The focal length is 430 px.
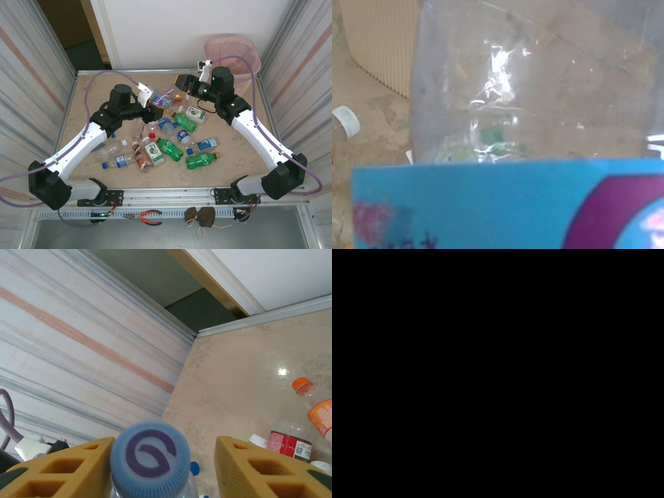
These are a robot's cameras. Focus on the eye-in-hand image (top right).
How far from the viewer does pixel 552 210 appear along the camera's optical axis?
0.05m

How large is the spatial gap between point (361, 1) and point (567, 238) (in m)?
0.42

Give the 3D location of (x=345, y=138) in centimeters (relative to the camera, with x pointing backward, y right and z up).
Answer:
(-42.1, -14.3, -1.3)

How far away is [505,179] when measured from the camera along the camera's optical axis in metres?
0.05

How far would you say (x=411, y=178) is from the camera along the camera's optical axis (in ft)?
0.18

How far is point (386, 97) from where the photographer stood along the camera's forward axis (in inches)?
19.47

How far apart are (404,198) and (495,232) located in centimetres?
1.3

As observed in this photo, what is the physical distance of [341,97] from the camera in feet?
1.58

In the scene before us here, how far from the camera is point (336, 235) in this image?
37.7cm

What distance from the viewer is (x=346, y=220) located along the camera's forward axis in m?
0.39

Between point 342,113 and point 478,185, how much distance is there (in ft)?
1.28

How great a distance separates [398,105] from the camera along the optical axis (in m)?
0.49

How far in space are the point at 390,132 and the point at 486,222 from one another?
1.397 ft

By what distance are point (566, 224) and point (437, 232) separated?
0.02m

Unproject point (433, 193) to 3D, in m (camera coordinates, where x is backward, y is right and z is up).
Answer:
(-0.054, -0.008, -0.008)

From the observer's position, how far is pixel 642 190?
0.162 feet

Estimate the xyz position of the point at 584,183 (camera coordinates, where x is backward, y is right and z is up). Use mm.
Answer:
(-50, 10, -7)
